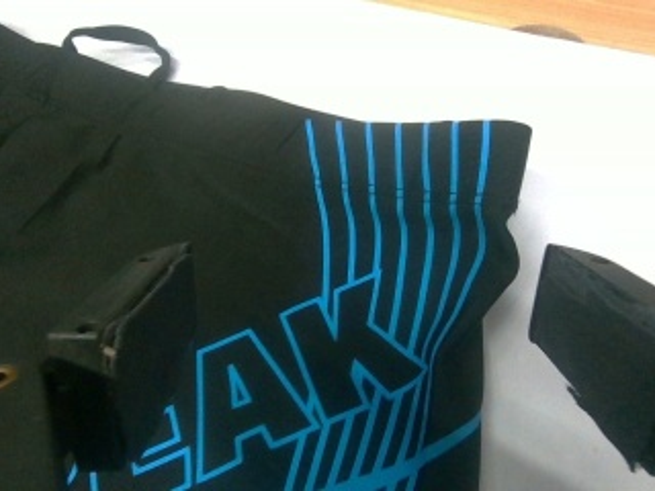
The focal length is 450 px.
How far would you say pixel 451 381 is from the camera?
0.403ft

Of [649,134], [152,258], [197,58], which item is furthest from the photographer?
[197,58]

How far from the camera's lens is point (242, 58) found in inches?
8.29

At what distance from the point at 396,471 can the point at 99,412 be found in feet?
0.258

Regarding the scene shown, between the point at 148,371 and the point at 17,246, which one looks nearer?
the point at 148,371

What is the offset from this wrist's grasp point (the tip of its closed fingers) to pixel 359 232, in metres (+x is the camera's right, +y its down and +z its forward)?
(0.004, -0.011, 0.038)

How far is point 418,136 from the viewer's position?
0.144 m

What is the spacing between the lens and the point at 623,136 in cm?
16.2

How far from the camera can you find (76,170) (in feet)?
0.593

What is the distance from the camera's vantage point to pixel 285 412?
12.5cm

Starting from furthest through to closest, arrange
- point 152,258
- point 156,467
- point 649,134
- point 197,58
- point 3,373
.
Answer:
point 197,58, point 649,134, point 156,467, point 152,258, point 3,373

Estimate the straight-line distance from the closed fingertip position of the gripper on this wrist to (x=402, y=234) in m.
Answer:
0.039

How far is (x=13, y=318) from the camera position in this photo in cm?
15.0

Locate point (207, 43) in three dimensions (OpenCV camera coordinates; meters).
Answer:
(-0.060, -0.101, 0.220)

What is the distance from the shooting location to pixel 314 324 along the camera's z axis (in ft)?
0.452

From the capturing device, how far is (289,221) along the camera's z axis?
0.515ft

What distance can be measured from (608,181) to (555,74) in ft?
0.180

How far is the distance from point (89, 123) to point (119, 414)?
0.166 meters

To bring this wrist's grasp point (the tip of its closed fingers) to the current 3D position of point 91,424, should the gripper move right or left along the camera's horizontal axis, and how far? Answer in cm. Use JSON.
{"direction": "left", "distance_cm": 4.2}

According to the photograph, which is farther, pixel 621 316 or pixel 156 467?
pixel 156 467

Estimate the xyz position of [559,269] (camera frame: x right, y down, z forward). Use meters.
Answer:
(0.046, 0.005, 0.089)

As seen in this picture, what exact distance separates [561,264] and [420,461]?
0.063 metres

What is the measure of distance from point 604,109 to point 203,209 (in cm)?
15.6

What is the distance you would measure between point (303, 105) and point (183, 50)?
79mm

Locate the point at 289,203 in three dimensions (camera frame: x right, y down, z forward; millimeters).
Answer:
(-14, -15, 160)

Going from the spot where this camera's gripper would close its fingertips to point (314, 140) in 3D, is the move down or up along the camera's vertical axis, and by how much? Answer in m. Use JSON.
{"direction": "up", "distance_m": 0.045}

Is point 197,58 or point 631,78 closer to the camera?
point 631,78
